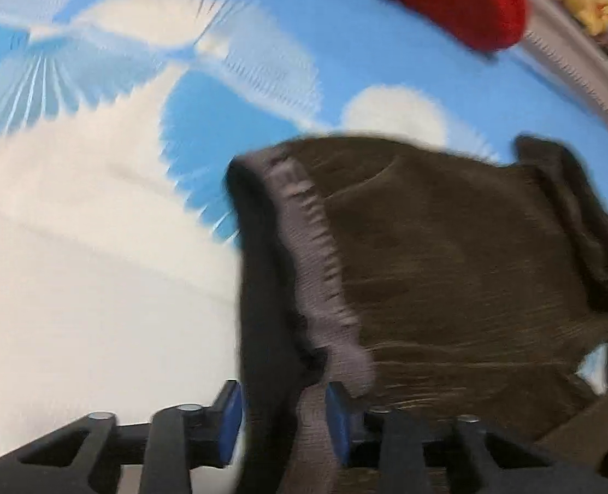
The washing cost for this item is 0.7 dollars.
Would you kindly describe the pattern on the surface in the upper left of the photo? It has blue fan-like shapes with fringed edges on a white background.
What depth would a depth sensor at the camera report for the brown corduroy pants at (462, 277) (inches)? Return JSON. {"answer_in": 13.1}
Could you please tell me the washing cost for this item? 0.7 dollars
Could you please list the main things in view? Brown garment, patterned cloth, red object, gripper fingers
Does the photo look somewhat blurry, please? Yes, it does
